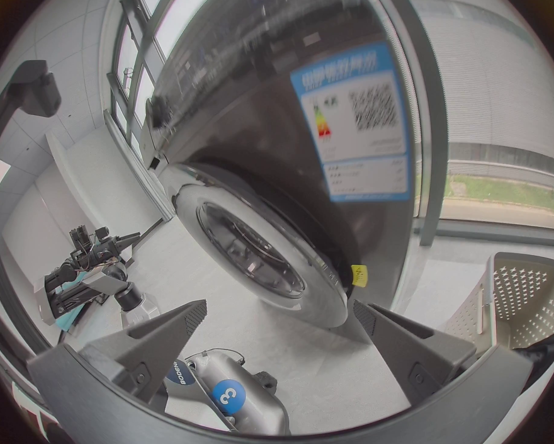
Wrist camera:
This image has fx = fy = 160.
The distance between the camera and the spot at column 266, row 153 comes out to 15.4 centimeters.
Depth-wise, of the spot at column 210, row 129 and the spot at column 341, row 347, the nearer is the spot at column 210, row 129.
A straight line from the spot at column 251, row 256 to the spot at column 255, row 156 would be 38.2 centimeters long.
From where the picture was taken, the spot at column 251, row 256 is about 49.5 centimeters away.
Of the spot at column 302, row 204 and the spot at column 139, row 267, the one farther from the camera is the spot at column 139, row 267.
The 3D distance between the spot at column 341, row 347 and the spot at column 210, row 129 comes to 70.1 centimeters.
